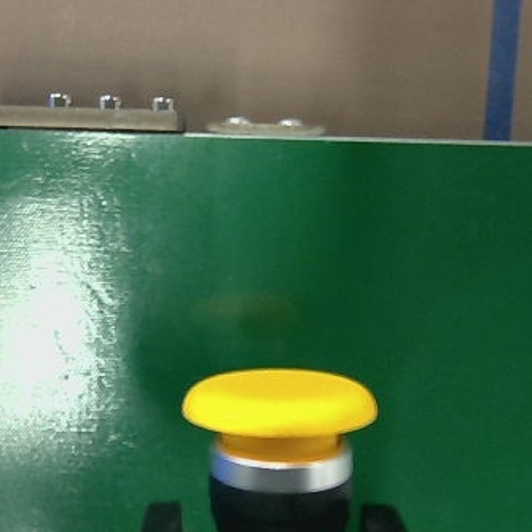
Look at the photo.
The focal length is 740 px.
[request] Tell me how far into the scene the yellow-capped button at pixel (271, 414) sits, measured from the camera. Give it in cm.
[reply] Maybe 15.0 centimetres.
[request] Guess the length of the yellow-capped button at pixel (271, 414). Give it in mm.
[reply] It measures roughly 41 millimetres.
